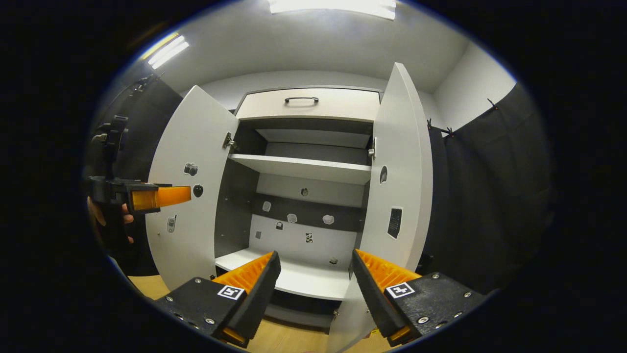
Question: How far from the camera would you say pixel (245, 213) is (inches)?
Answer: I'd say 12.3 inches.

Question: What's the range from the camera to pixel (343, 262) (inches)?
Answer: Its depth is about 10.9 inches.

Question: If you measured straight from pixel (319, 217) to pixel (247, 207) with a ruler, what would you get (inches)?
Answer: Somewhere around 6.3 inches.

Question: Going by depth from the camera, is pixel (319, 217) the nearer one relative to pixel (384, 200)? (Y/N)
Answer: N

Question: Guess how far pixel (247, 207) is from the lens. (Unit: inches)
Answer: Looks like 12.5 inches.

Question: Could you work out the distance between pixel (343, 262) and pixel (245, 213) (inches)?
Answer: Roughly 9.4 inches in a straight line.

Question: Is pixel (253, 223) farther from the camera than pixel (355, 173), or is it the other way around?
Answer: It's pixel (253, 223).

